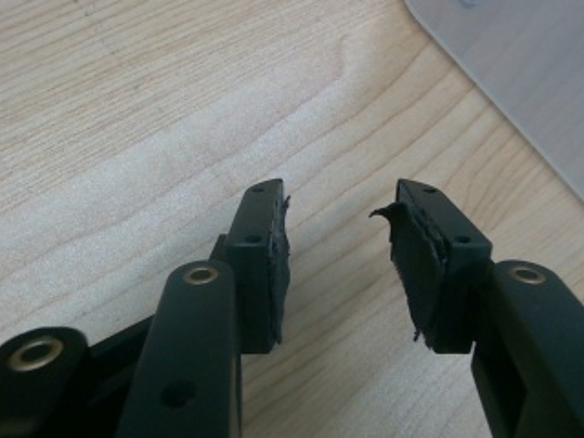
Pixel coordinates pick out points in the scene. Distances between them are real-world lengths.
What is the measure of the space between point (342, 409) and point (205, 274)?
58 mm

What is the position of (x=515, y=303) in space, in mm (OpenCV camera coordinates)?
(37, 14, 63)

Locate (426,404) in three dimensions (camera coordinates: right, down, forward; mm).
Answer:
(37, 51, 106)

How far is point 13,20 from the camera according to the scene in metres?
0.134

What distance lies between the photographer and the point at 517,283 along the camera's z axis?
68 millimetres

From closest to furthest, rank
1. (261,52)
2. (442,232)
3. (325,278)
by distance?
(442,232) < (325,278) < (261,52)

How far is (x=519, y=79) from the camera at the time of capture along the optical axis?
14.0 centimetres

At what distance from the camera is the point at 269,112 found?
0.131m

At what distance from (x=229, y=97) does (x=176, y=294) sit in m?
0.082

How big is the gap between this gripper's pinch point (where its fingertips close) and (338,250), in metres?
0.018

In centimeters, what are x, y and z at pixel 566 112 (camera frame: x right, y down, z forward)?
(10.0, -3.9, 13.8)

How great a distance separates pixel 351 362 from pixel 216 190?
63mm

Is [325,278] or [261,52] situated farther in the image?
[261,52]

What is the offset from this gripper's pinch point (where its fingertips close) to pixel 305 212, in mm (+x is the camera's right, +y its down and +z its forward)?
(-6, 3, 13)

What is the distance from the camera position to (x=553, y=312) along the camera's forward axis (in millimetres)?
61

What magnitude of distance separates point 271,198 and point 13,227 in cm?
7.5

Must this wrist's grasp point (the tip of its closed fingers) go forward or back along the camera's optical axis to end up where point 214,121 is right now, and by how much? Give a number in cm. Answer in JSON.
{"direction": "forward", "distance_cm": 2.1}

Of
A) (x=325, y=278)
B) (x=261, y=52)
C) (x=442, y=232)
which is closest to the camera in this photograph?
(x=442, y=232)

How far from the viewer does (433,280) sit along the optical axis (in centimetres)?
7.8

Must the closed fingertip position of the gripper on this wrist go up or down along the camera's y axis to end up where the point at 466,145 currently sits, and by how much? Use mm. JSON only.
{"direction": "up", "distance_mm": 21}

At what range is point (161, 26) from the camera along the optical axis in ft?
0.452

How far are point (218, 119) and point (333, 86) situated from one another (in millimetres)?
41

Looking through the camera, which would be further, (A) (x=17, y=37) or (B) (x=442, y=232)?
(A) (x=17, y=37)

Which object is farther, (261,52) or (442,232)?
(261,52)

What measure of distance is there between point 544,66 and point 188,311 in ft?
0.510

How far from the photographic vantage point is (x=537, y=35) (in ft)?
0.488

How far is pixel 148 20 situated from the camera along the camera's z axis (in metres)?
0.138
